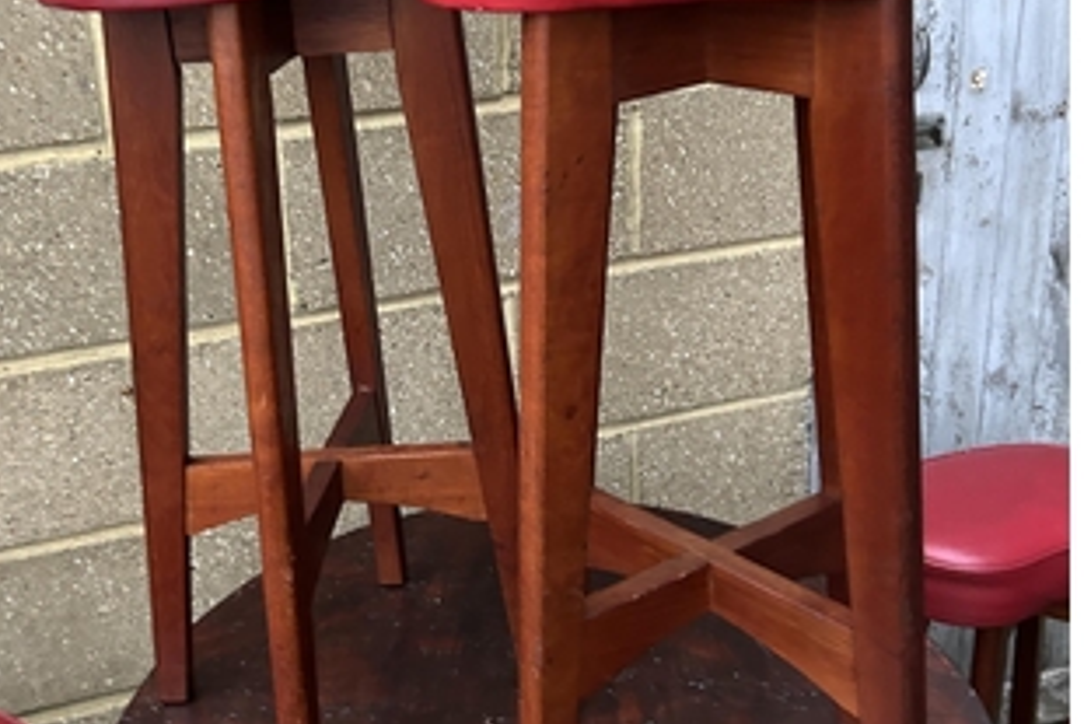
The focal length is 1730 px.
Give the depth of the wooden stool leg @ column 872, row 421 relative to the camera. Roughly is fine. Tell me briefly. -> It's roughly 107 cm from the lens.
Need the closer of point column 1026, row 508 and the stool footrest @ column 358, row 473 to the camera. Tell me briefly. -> The nearer one is the stool footrest @ column 358, row 473.
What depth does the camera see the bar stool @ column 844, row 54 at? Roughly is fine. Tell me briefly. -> Its depth is about 102 cm.
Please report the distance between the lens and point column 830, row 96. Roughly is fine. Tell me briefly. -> The camera is 103 cm from point column 830, row 96.
